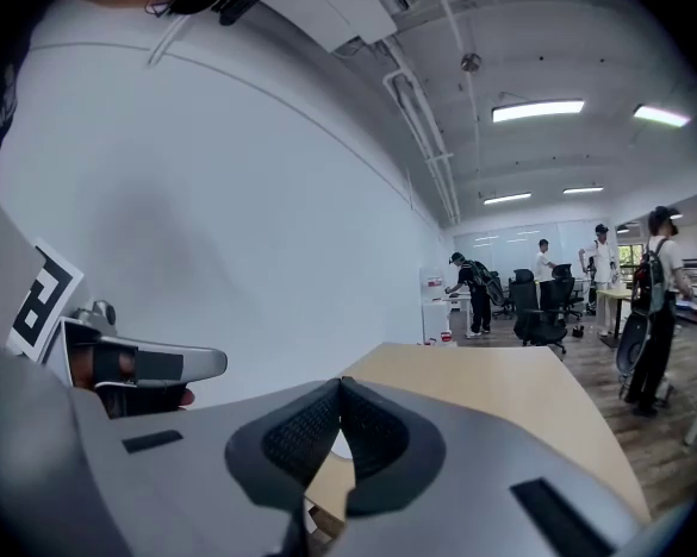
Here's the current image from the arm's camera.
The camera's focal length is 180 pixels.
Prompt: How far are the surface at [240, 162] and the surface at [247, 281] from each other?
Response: It's about 16.0 inches.

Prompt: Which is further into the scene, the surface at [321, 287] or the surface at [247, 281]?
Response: The more distant is the surface at [321, 287].

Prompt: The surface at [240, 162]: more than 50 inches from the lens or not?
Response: no

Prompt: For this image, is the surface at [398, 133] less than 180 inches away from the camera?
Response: yes

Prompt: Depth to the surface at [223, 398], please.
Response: It's about 15.1 inches away.

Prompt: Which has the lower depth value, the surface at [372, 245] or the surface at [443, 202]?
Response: the surface at [372, 245]

